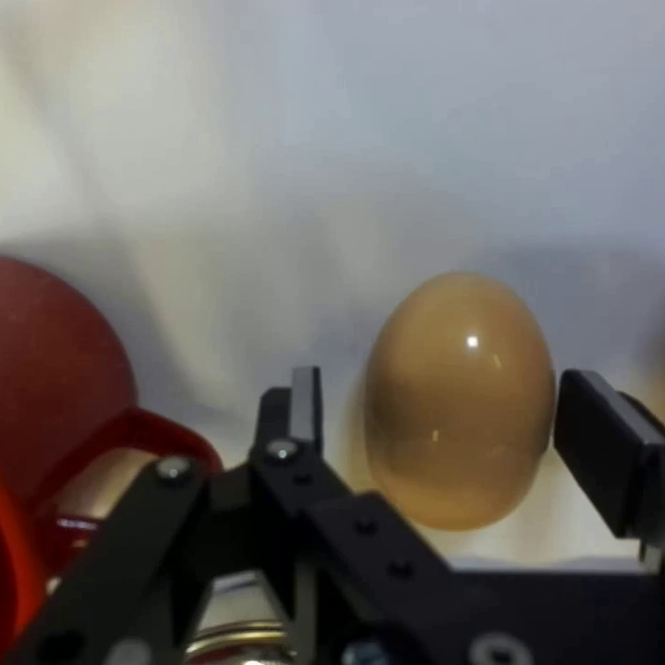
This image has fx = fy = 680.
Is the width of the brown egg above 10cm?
No
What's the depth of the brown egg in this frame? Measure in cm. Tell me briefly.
In camera coordinates, the brown egg has a depth of 15.5cm.
